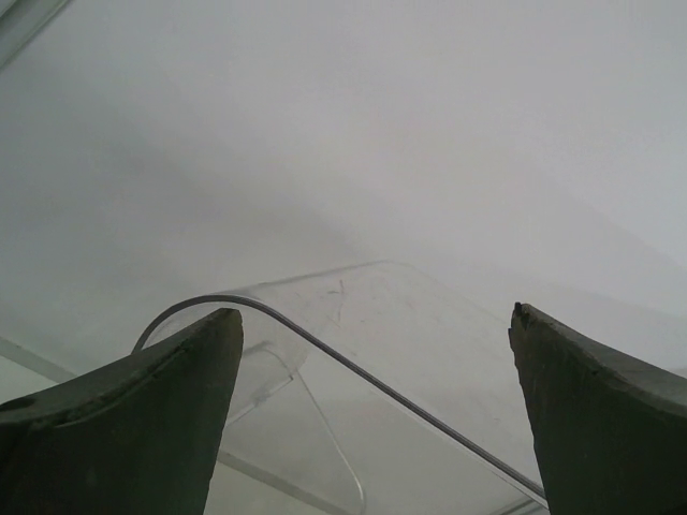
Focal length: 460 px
Looking through the camera, the spot at (114, 380) is about 9cm away.
From the lens, the spot at (613, 226) is about 58cm away.
Looking through the camera, the spot at (480, 56) is about 44cm away.
As the crow flies, the spot at (341, 462) to the spot at (480, 56) is 68cm.
Of the spot at (171, 288) and the spot at (341, 462), nearest the camera position is the spot at (171, 288).
As the crow flies, the spot at (119, 174) to the spot at (171, 288) is 15cm.
Along the camera's viewing axis, the spot at (119, 174) is 48cm out.
